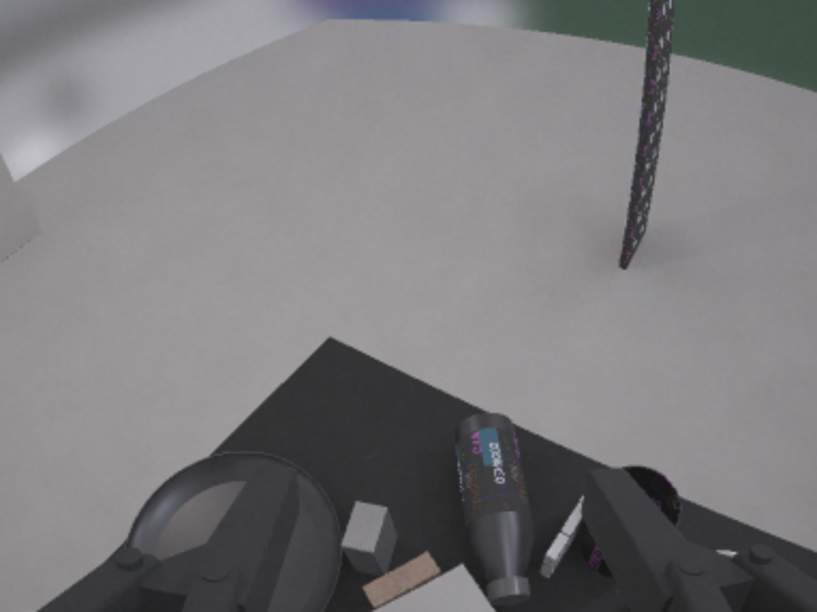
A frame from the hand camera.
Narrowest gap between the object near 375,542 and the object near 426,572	0.009 meters
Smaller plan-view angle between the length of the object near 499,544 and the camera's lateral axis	87°
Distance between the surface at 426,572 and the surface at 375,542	0.044 meters
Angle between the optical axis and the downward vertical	47°
